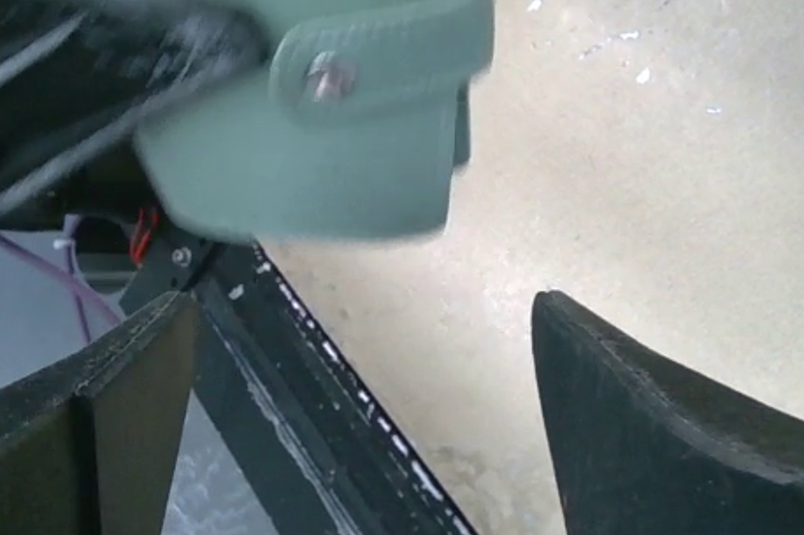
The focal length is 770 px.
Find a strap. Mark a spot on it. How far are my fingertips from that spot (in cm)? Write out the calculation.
Where the fingertips would meet: pixel (362, 304), depth ≈ 15.0 cm
Strap: pixel (364, 64), depth ≈ 14.8 cm
Ahead = object depth - fingertip depth = 14.8 - 15.0 = -0.2 cm
Right of the fingertips ≈ 0.0 cm
Down from the fingertips ≈ -4.7 cm
Total distance = √(ahead² + right² + down²) = √((-0.2)² + 0.0² + (-4.7)²) = 4.7 cm
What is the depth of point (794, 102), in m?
0.324
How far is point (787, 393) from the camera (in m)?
0.321
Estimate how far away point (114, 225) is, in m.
0.562
